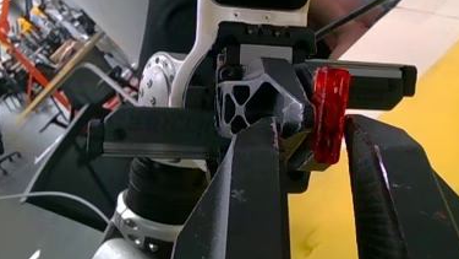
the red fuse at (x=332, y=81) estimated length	0.8 inches
